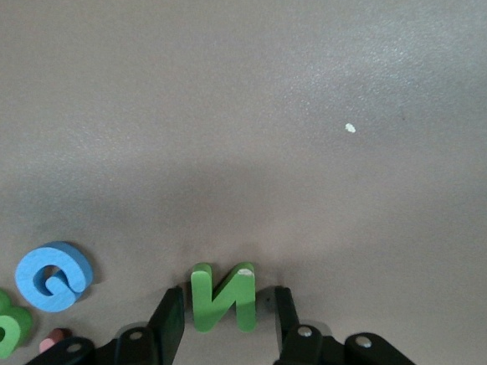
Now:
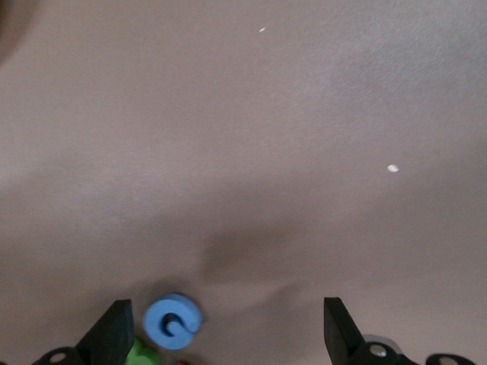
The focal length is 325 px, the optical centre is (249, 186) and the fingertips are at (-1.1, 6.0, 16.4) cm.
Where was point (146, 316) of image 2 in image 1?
[20, 265]
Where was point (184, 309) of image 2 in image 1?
[70, 263]
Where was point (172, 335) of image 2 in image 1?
[51, 293]
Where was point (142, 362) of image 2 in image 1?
[6, 323]
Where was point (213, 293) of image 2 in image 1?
[113, 249]
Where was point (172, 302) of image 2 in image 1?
[57, 252]
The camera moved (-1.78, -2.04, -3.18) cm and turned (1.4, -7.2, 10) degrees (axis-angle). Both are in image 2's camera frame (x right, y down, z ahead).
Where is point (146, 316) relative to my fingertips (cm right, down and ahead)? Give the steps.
In image 1: (20, 265)
Lens distortion: small
With the camera's turn undone = (20, 265) rotated by (-1.4, 7.2, -10) degrees = (91, 300)
Parallax in x = 91 - 146 = -55 px
Pixels from centre = 91 - 249 = -158 px
Depth = (focal length * move right - pixels from centre * move ahead) / parallax = (325 * (-1.78) - (-158) * (-3.18)) / (-55) = (-578.5 - 502.44) / (-55) = -1080.94 / (-55) = 19.7 cm
Right of the camera = (x - centre x) * depth / focal length = (146 - 249) * 19.7 / 325 = -6.2 cm
Down from the camera = (y - centre y) * depth / focal length = (316 - 186) * 19.7 / 325 = 7.9 cm
Offset = (right, down, depth) - fingertips = (-6.2, 7.9, 19.7) - (-1.1, 6.0, 16.4) = (-5.1, 1.9, 3.3) cm
Would closing now pinch that exact spot? no
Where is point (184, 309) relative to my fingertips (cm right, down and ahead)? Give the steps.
In image 1: (70, 263)
Lens distortion: small
With the camera's turn undone = (70, 263) rotated by (-1.4, 7.2, -10) degrees = (134, 292)
Parallax in x = 134 - 184 = -50 px
Pixels from centre = 134 - 249 = -115 px
Depth = (focal length * move right - pixels from centre * move ahead) / parallax = (325 * (-1.78) - (-115) * (-3.18)) / (-50) = (-578.5 - 365.7) / (-50) = -944.2 / (-50) = 18.9 cm
Right of the camera = (x - centre x) * depth / focal length = (184 - 249) * 18.9 / 325 = -3.8 cm
Down from the camera = (y - centre y) * depth / focal length = (309 - 186) * 18.9 / 325 = 7.2 cm
Offset = (right, down, depth) - fingertips = (-3.8, 7.2, 18.9) - (-1.1, 6.0, 16.4) = (-2.7, 1.2, 2.5) cm
Would closing now pinch that exact spot? no
